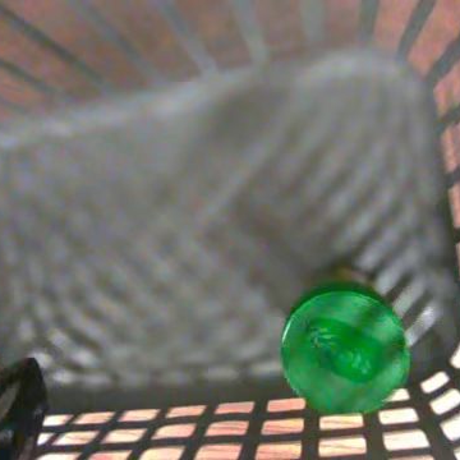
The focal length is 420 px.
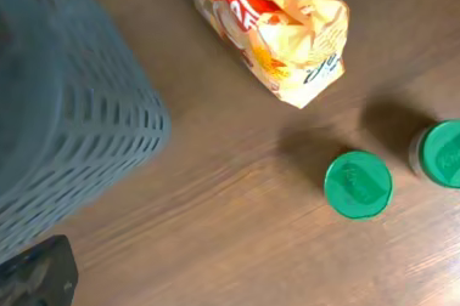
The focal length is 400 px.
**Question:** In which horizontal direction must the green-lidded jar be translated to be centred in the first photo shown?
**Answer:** Left

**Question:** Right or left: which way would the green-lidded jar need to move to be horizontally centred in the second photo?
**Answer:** Left

